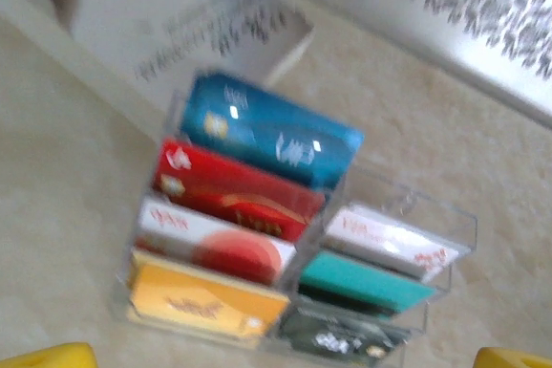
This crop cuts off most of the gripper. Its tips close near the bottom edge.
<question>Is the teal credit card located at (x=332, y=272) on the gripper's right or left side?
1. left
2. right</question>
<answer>2.</answer>
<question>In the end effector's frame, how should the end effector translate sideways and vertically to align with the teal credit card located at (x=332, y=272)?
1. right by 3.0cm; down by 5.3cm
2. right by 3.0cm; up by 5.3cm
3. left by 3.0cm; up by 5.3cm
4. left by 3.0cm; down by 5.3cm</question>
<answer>1.</answer>
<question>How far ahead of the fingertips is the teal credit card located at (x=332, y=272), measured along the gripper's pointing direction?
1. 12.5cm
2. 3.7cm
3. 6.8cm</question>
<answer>1.</answer>
